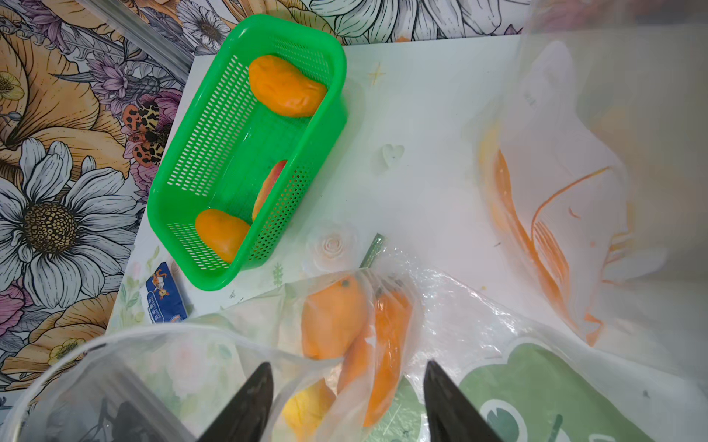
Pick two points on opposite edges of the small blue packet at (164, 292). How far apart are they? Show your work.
Actual span: about 6.1 cm
Edge pixels: (146, 299), (177, 289)
Span in pixels = sqrt((177 - 146)^2 + (299 - 289)^2) = 33 px
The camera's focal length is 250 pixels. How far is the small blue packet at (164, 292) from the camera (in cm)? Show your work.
Depth = focal length * actual span / span in pixels = 250 * 6.1 / 33 = 46.2 cm
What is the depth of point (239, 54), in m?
0.425
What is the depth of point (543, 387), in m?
0.255
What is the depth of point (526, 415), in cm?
25.8
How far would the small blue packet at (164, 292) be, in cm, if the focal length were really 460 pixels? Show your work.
Depth = focal length * actual span / span in pixels = 460 * 6.1 / 33 = 85.0 cm
